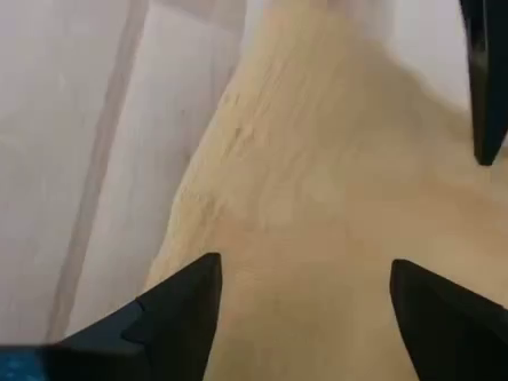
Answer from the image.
measured depth of the towel at column 330, row 193: 167 millimetres
the towel at column 330, row 193 lateral side relative to the gripper: right
wrist cam up-down from the gripper axis to the towel at column 330, row 193: 2 millimetres up
